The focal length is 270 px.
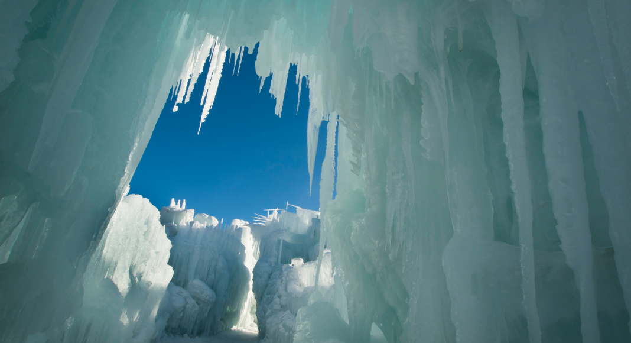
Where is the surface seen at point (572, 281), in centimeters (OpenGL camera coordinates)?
(154, -66, -163)

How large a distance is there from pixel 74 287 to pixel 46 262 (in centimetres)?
54

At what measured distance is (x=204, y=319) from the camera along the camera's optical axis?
11484mm

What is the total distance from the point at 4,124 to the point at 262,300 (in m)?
11.0

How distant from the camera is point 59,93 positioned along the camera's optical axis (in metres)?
1.94

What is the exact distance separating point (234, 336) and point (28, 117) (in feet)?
39.3

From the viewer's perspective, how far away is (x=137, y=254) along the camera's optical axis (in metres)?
7.15

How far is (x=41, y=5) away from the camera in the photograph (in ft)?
6.60

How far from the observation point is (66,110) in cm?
200

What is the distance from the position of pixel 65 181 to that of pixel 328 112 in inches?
106

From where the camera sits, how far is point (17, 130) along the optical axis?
1909mm

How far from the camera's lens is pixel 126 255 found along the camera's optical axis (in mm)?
6758

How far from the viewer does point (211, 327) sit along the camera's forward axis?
11.8 metres

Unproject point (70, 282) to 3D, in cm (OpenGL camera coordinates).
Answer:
(-225, -102, -251)

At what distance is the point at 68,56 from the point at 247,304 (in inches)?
582

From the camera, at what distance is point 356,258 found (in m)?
3.10

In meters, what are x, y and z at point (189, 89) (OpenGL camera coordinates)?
(-1.96, 1.28, -4.25)

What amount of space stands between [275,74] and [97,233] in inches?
129

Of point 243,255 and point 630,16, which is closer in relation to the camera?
point 630,16

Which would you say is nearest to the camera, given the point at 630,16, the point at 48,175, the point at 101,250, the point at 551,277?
the point at 630,16

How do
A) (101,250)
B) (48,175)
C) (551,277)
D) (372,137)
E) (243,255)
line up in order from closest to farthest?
(551,277) < (48,175) < (372,137) < (101,250) < (243,255)

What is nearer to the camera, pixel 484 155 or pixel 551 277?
pixel 551 277
